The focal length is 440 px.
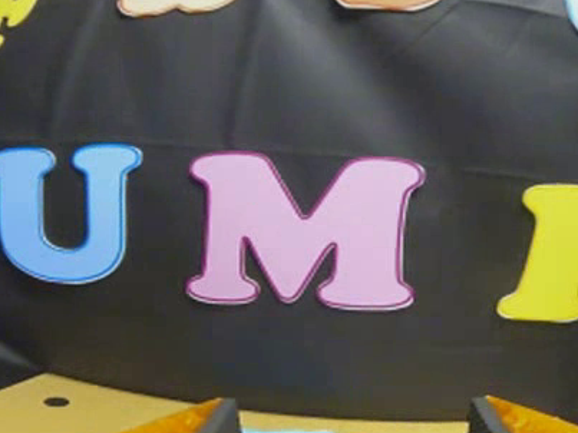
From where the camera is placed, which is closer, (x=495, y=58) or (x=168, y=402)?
(x=495, y=58)

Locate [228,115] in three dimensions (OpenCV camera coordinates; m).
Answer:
(-0.099, -0.182, 0.670)

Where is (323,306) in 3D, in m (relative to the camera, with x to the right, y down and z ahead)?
(0.055, 0.167, 0.703)

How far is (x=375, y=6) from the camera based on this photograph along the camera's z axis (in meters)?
0.615

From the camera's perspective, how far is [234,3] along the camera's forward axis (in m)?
0.639

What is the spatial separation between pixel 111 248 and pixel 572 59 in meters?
0.890

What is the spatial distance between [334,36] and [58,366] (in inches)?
36.00

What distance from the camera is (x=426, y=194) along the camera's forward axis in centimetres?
64.3

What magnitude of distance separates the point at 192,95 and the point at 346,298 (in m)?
0.455

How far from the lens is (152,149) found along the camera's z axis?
2.306ft

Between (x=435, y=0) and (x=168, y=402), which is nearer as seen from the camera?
(x=435, y=0)

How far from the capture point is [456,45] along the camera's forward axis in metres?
0.595

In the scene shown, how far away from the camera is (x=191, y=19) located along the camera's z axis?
655mm

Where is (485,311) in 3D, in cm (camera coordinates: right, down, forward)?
(32.8, 18.0, 66.2)

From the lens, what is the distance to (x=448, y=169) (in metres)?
0.634

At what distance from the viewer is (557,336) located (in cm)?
64.6

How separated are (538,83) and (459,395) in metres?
0.643

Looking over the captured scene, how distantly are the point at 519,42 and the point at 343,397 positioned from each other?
0.775 meters

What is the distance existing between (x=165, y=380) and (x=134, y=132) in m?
0.533

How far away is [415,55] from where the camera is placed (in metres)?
0.611
